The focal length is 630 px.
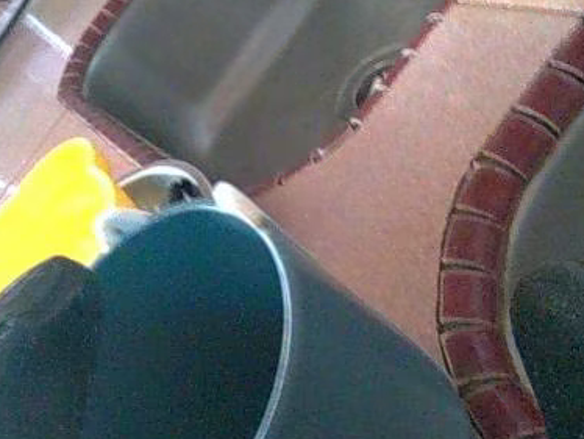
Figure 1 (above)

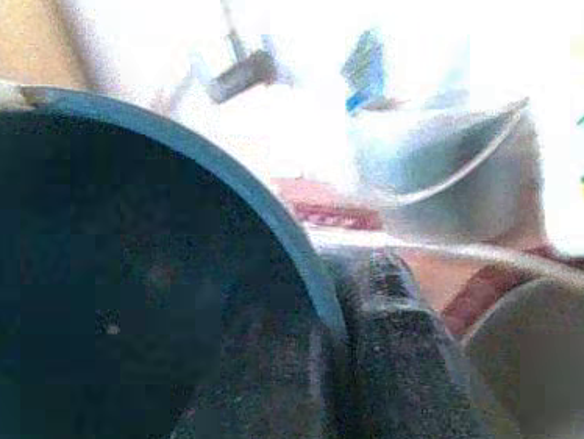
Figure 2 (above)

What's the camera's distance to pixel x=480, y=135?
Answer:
About 379 mm.
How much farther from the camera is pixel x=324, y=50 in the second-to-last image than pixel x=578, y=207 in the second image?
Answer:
259 mm.
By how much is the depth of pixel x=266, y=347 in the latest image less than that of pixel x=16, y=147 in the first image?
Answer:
487 mm.
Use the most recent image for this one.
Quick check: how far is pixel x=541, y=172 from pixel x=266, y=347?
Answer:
About 332 mm.
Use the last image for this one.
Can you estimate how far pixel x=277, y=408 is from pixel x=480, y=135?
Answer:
About 345 mm.
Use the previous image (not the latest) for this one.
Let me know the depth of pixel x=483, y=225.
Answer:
About 207 mm.
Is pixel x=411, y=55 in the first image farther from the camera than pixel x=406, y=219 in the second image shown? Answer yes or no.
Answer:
No.
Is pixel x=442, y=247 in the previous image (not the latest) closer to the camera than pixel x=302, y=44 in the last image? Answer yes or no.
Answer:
Yes.
